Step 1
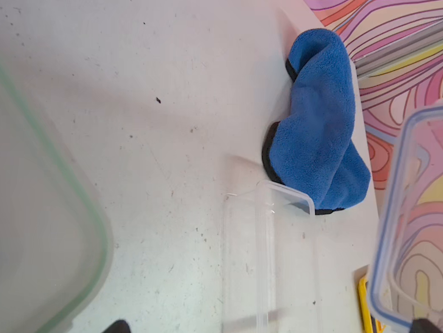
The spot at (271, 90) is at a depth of 35 centimeters.
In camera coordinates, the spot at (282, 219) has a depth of 31 centimeters.
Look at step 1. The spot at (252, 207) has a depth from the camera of 28 centimeters.
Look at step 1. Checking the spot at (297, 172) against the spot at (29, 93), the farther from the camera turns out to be the spot at (297, 172).
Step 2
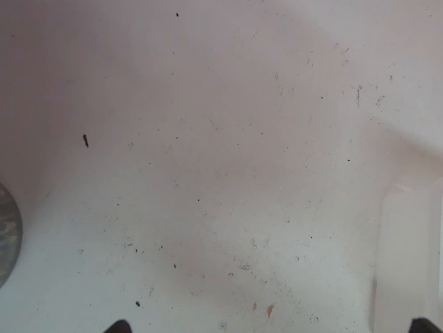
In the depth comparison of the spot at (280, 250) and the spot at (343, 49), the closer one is the spot at (280, 250).
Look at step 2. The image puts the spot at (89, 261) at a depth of 19 centimeters.
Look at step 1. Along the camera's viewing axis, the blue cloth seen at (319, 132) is 35 centimeters out.
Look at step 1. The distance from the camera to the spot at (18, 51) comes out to 17 centimeters.
